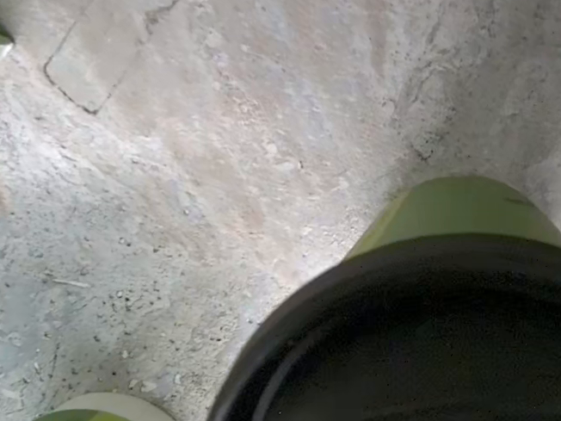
### What distance is point 451,63 from the camera at? [metres]
The depth is 0.172 m.

### Looking at this photo, would you say point 317,404 is nearer to the camera than point 19,149? Return a boolean.
true

### point 151,63 further from lens than point 547,361
Return a boolean.
true

### Tell me the distance between point 266,337 and point 151,63. [metres]
Close to 0.127 m.

### Camera-to-point 266,337 range? [metres]
Point 266,337 sits about 0.091 m away.

